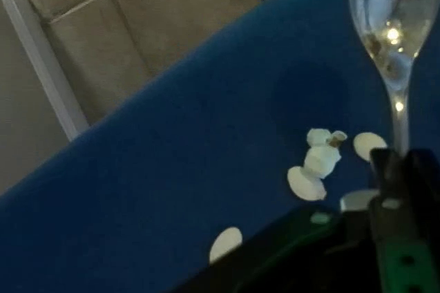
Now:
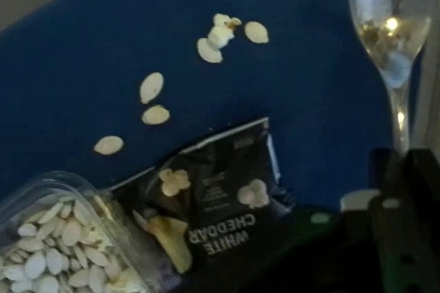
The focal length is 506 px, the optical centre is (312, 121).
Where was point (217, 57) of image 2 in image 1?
[318, 192]
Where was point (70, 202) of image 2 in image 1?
out of view
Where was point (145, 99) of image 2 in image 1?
hidden
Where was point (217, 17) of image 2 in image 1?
[313, 134]
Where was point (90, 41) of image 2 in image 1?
[129, 193]
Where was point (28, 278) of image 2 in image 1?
out of view
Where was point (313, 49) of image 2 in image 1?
out of view
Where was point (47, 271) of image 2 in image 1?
out of view
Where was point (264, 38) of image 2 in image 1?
hidden
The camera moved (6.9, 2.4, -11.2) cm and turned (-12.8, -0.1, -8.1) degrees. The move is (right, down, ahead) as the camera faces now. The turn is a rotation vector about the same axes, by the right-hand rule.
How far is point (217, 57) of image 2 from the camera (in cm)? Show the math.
Match in image 1: (318, 192)
Lens distortion: small
Without the rotation = (318, 192) rotated by (12.8, 0.1, 8.1) degrees = (317, 79)
Shift in x = 317 - 217 = 100 px
Pixels from centre = 317 - 312 = 5 px
Depth = (focal length * move right - pixels from centre * move ahead) / shift = (506 * 6.9 - 5 * (-11.2)) / 100 = (3491.4 - (-56)) / 100 = 3547.4 / 100 = 35.5 cm
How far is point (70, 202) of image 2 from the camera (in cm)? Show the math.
Match in image 1: out of view, so can't triangulate
Estimated depth: about 32.8 cm
